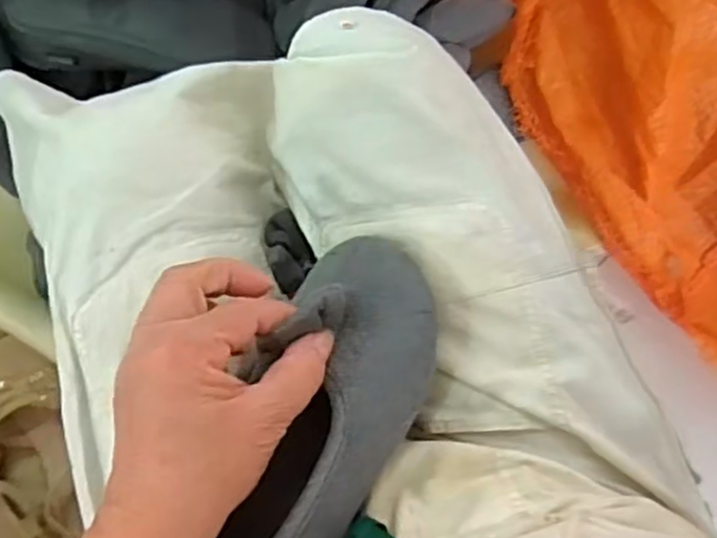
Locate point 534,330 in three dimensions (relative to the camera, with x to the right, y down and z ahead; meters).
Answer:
(0.103, 0.036, 0.402)

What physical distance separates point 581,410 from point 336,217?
0.183 meters

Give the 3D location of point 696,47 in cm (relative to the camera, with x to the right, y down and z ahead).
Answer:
(37.1, -24.4, 71.5)

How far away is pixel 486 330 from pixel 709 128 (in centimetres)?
53.4

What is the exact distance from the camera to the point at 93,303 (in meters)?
0.423

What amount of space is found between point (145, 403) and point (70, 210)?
14.8 cm

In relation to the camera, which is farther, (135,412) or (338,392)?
(338,392)

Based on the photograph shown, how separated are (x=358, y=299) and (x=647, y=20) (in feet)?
1.763

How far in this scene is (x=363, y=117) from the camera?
1.292ft

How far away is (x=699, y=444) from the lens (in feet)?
3.154

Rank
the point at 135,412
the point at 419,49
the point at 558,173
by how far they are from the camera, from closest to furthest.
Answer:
the point at 135,412 → the point at 419,49 → the point at 558,173

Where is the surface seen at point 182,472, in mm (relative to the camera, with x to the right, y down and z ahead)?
(-70, 83, 314)

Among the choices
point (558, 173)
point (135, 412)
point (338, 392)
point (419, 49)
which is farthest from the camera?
point (558, 173)

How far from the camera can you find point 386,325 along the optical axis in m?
0.376

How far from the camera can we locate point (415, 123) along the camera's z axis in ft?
1.297

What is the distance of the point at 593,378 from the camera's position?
40.1 centimetres

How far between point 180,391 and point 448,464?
0.501 ft

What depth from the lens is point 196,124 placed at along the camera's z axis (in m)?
0.440

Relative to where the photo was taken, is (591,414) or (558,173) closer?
(591,414)

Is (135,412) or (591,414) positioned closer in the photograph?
(135,412)

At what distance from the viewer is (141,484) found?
318mm

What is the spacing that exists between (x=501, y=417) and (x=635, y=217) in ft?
1.513

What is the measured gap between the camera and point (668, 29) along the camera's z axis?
700 millimetres
